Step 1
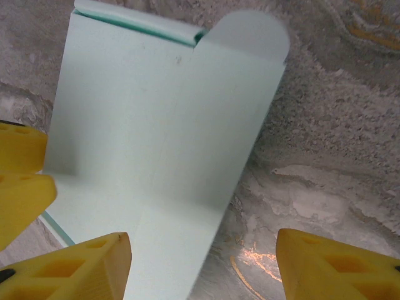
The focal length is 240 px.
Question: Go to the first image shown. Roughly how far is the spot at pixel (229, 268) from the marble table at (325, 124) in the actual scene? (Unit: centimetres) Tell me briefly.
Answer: It comes to 10.1 cm.

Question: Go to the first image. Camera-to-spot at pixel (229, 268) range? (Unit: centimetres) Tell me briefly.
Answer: About 15.0 cm from the camera.

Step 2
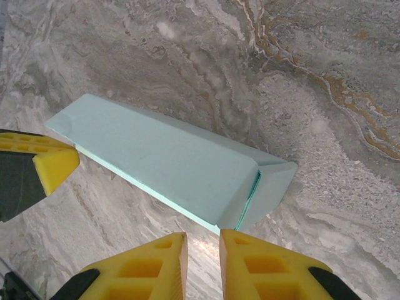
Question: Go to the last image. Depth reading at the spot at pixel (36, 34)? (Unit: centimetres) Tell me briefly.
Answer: It's roughly 43.4 cm from the lens.

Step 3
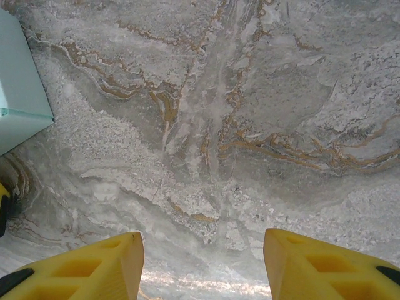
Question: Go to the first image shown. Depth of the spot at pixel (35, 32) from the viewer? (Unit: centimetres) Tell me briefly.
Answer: It's about 25.6 cm away.

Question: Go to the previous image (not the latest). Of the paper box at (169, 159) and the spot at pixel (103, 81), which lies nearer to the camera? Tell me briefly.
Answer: The paper box at (169, 159) is in front.

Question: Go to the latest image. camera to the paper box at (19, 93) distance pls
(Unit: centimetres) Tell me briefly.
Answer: 18.6 cm, roughly.

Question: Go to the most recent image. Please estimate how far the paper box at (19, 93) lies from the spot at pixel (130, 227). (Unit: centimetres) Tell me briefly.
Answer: ~13.4 cm

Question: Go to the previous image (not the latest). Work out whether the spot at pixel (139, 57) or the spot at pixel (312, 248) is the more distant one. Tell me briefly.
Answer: The farther one is the spot at pixel (139, 57).

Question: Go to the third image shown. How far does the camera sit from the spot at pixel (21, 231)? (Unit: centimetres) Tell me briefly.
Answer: I'd say 22.3 cm.

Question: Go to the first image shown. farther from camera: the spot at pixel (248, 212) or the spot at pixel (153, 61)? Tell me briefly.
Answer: The farther one is the spot at pixel (248, 212).

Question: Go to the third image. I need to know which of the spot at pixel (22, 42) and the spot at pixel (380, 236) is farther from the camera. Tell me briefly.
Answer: the spot at pixel (22, 42)

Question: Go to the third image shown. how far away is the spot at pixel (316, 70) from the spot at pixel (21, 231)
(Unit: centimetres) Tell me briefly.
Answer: Close to 27.8 cm.

